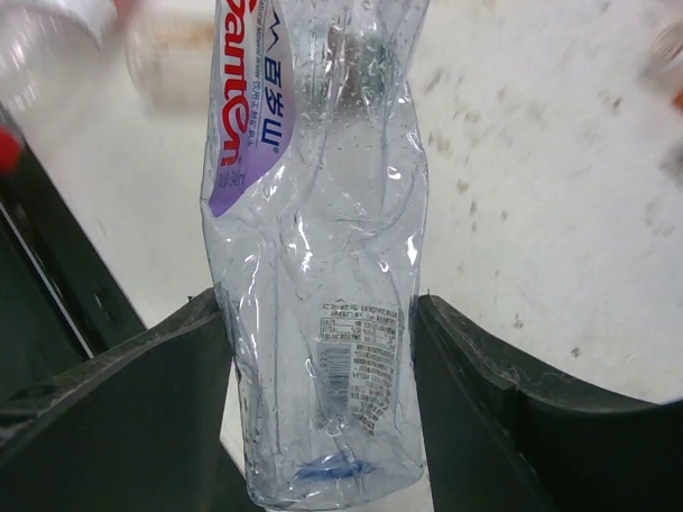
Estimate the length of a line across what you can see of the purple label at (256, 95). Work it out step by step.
Physical size ≈ 1.7 cm
Edges: (222, 94), (293, 97)
Apparent size = √((293 - 222)² + (97 - 94)²) = 71 px
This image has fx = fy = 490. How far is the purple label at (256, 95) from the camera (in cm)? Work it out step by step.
Depth = focal length × physical size / apparent size = 490 × 1.7 / 71 = 11.7 cm
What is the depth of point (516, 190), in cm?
32.5
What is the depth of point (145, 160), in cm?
32.9
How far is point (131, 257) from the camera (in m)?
0.304
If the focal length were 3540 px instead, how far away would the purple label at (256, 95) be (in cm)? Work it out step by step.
Depth = focal length × physical size / apparent size = 3540 × 1.7 / 71 = 84.8 cm
